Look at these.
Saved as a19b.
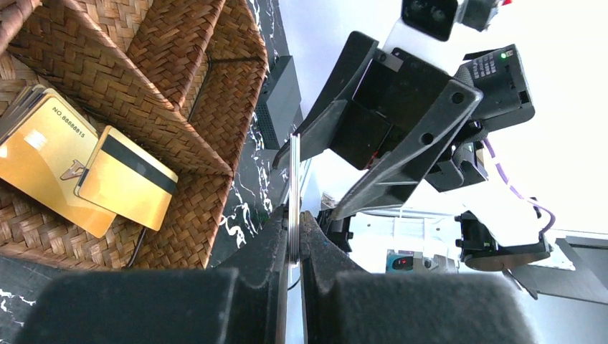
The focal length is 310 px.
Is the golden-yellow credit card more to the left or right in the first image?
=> Left
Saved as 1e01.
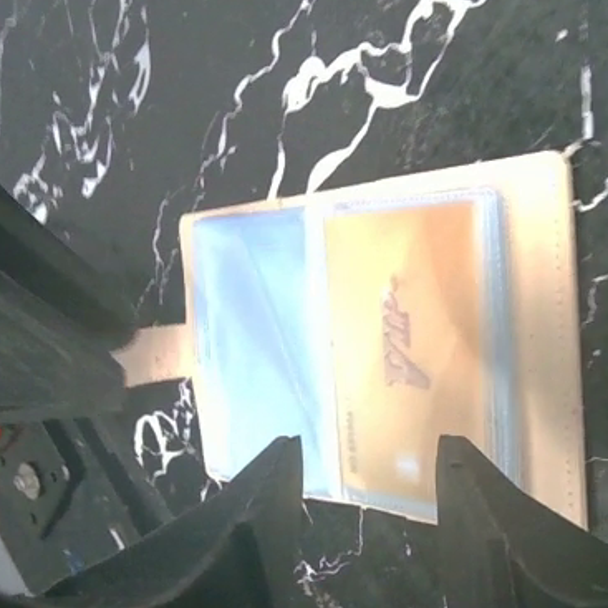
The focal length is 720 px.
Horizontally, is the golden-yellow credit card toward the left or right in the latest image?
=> Right
